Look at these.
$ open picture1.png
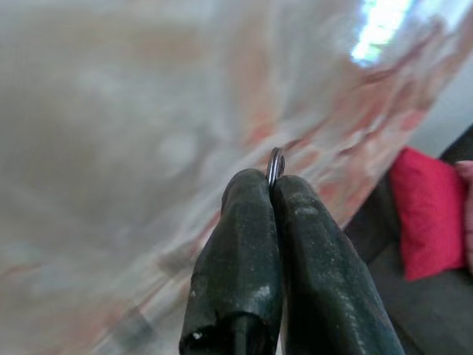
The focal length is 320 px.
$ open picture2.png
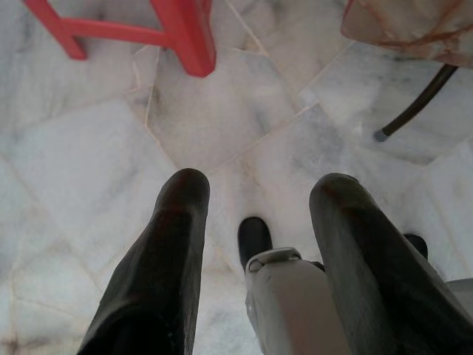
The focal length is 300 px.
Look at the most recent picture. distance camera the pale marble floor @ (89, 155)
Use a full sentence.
The depth of the pale marble floor @ (89, 155) is 66.7 cm.
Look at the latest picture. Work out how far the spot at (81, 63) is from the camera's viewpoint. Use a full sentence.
The range from the camera to the spot at (81, 63) is 67.9 cm.
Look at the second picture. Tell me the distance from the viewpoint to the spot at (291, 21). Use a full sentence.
The distance from the camera to the spot at (291, 21) is 67.7 cm.
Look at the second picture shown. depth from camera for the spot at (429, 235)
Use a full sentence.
The distance from the camera to the spot at (429, 235) is 64.7 cm.
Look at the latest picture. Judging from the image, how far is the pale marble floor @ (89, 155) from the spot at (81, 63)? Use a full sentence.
The segment joining the pale marble floor @ (89, 155) and the spot at (81, 63) has a length of 21.3 cm.
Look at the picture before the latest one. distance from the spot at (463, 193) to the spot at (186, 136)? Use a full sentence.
A straight line from the spot at (463, 193) to the spot at (186, 136) would be 98.9 cm long.
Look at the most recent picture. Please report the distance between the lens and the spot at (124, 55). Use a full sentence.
The spot at (124, 55) sits 67.6 cm from the camera.
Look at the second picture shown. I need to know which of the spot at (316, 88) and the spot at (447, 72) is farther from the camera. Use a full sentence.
Between the spot at (447, 72) and the spot at (316, 88), the one that lies farther from the camera is the spot at (316, 88).
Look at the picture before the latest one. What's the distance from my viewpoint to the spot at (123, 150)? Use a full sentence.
The spot at (123, 150) lies at roughly 12.6 cm from the camera.
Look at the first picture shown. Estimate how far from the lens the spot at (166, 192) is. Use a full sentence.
Relative to the camera, the spot at (166, 192) sits at a depth of 16.3 cm.
